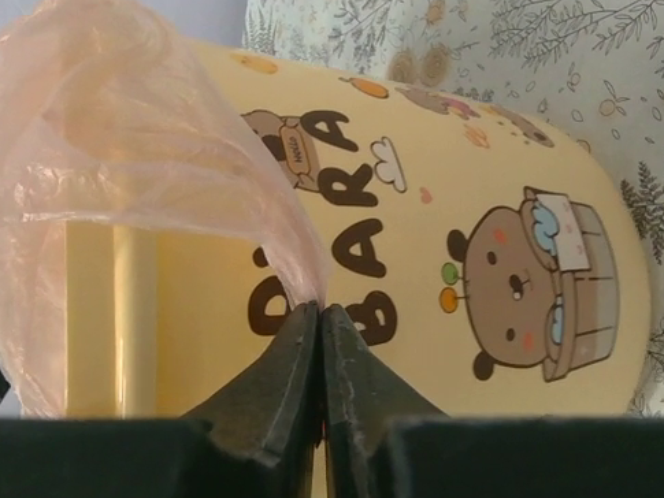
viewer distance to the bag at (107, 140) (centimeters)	12.9
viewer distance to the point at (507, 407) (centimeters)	20.7
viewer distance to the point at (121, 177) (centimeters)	12.8
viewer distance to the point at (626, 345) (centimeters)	25.2
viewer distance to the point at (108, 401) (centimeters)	12.7
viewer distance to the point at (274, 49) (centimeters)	66.1
